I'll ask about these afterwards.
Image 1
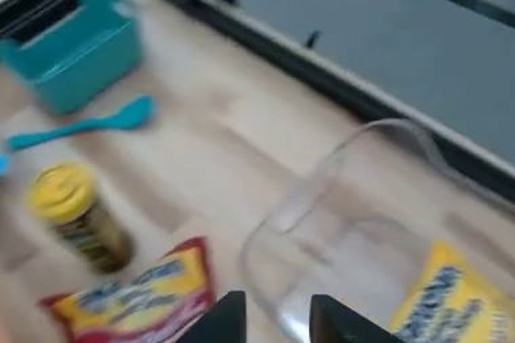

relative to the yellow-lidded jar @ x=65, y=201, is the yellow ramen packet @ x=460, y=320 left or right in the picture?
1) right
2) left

1

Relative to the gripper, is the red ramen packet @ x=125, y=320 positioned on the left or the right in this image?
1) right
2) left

2

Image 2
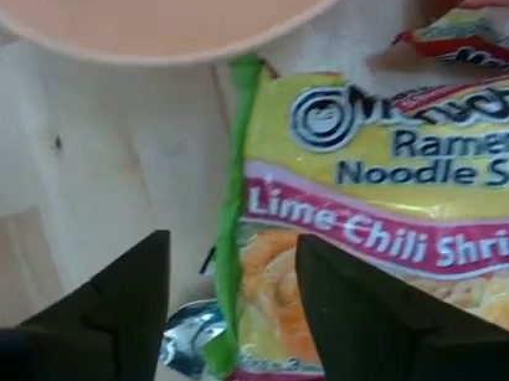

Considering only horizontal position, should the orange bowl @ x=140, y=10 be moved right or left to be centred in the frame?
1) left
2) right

2

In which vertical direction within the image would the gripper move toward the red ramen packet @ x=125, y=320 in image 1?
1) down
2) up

1

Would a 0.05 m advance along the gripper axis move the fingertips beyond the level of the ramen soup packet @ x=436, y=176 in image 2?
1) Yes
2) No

1

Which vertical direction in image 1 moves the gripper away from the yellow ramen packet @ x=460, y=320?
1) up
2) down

1

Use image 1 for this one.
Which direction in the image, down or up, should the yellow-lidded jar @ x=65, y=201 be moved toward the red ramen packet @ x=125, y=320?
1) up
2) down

2

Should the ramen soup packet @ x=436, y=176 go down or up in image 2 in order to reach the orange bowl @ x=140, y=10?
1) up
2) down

1

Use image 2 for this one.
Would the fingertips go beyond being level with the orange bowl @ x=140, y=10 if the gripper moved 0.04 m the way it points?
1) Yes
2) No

2

